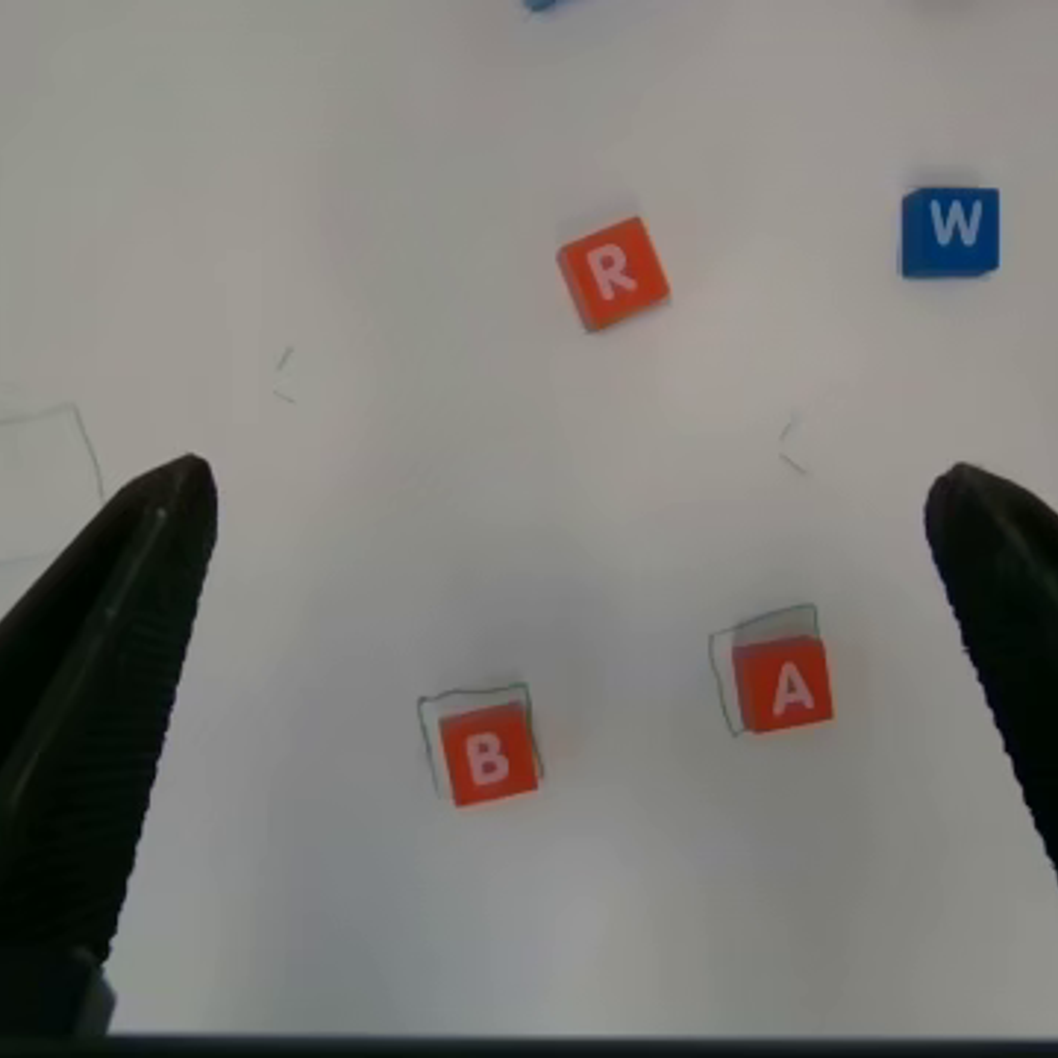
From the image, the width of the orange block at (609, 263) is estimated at 0.032 m.
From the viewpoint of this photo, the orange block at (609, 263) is 0.327 m away.
